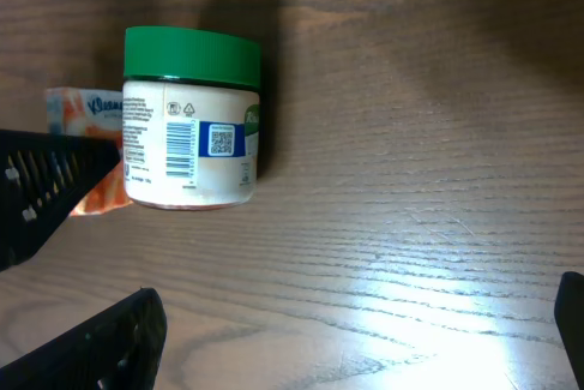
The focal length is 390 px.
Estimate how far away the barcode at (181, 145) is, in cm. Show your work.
Actual size ≈ 2.5 cm
Opposite edges: (181, 123), (181, 178)
Size in pixels = 178 - 123 = 55 px
Distance from the camera = focal length · actual size / size in pixels = 390 · 2.5 / 55 = 17.7 cm
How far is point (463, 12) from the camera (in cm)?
18.6
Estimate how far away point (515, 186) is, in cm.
18.6
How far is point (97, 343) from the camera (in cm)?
7.2
